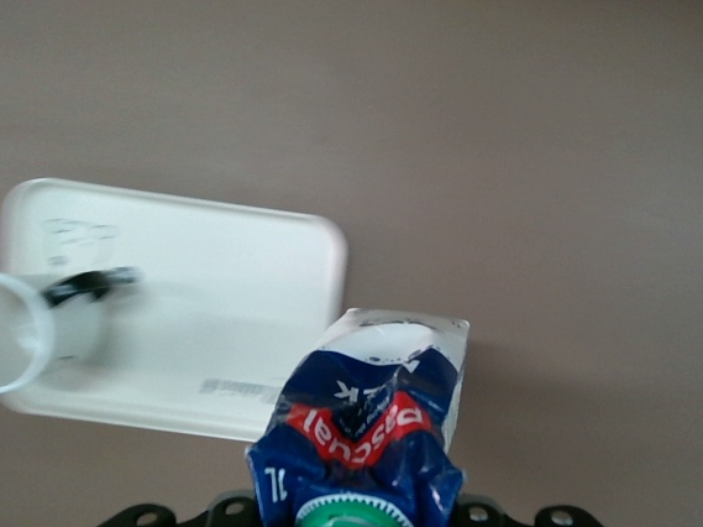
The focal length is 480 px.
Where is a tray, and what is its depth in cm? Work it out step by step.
Position in the image: (216, 297)
Endpoints: (150, 428), (179, 197)
Apparent size = √((179 − 150)² + (428 − 197)²) = 233 px
Physical size ≈ 22.5 cm
Depth = focal length × physical size / apparent size = 480 × 22.5 / 233 = 46.4 cm
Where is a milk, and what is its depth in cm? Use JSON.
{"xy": [365, 419], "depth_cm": 12.9}
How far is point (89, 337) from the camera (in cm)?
43.3
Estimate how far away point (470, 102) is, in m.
0.447
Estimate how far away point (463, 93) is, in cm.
44.6
